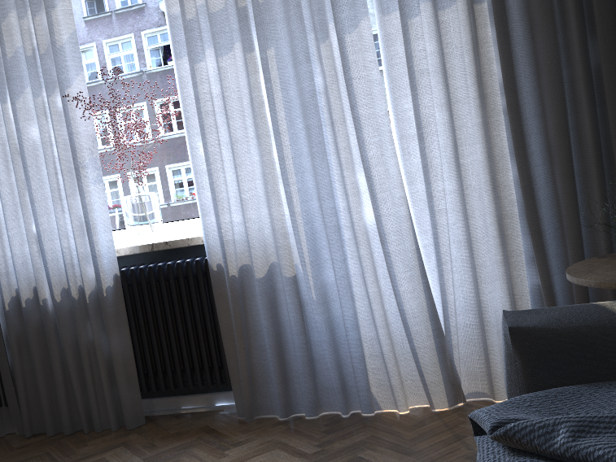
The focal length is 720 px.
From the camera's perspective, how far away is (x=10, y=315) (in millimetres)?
3353

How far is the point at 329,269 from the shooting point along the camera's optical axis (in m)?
3.07

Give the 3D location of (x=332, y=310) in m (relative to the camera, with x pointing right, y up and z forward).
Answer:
(0.10, -0.34, 3.08)

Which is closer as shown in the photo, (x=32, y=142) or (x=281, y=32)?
(x=281, y=32)

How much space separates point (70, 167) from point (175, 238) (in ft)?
1.90

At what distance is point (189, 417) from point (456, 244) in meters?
1.48

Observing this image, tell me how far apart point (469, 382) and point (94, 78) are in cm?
231

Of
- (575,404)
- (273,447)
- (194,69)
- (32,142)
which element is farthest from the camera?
(32,142)

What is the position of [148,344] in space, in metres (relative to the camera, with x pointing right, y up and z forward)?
(-0.74, -0.53, 3.32)

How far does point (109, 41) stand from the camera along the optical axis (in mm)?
3561

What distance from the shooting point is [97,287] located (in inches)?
130

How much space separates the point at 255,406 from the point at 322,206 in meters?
0.96

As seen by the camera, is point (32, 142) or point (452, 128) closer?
point (452, 128)

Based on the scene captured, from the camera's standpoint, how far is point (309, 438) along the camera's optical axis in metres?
2.88

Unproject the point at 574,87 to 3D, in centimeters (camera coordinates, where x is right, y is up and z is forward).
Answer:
(102, 55, 282)

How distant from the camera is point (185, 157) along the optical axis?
3.56 m

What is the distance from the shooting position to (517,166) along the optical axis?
113 inches

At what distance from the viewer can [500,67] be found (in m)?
2.87

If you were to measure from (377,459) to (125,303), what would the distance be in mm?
1423

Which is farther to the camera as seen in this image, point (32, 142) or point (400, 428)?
point (32, 142)

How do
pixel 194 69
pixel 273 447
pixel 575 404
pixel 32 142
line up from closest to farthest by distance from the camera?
pixel 575 404 → pixel 273 447 → pixel 194 69 → pixel 32 142

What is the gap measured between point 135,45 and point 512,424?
8.94ft

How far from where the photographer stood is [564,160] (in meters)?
2.82
